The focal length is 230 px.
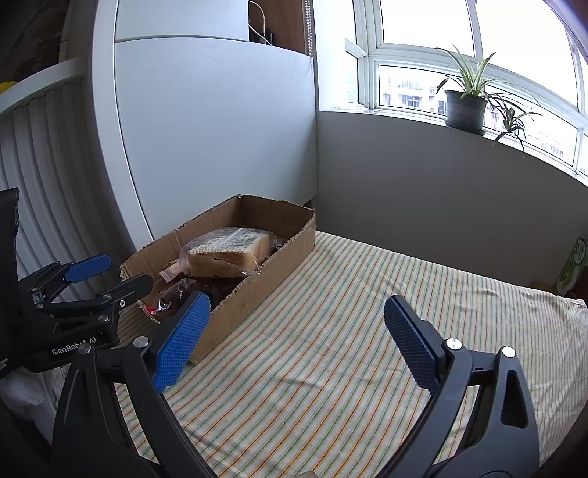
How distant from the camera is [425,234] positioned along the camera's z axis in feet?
2.12

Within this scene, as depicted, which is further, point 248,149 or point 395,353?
point 248,149

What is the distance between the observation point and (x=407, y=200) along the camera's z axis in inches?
25.12

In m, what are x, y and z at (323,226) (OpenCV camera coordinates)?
(0.113, -0.022, 0.864)

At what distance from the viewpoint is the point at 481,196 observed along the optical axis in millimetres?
488

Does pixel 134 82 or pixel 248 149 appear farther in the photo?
pixel 248 149

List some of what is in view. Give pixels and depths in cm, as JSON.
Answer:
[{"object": "shallow cardboard box", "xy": [257, 290], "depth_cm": 22.0}]

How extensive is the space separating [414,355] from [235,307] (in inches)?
6.53

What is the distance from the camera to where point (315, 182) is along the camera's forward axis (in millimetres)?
780

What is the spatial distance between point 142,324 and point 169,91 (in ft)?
1.13

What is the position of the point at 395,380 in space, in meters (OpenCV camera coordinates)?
(0.090, 0.131, 0.153)

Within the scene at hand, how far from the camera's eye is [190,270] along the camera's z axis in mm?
215

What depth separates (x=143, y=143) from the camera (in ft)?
0.88

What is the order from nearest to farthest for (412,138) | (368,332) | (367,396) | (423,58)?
(367,396) < (368,332) < (412,138) < (423,58)

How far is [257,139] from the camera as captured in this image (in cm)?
48.6

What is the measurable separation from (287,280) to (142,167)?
275mm

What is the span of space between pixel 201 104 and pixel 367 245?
1.215ft

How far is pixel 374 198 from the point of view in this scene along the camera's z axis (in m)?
0.70
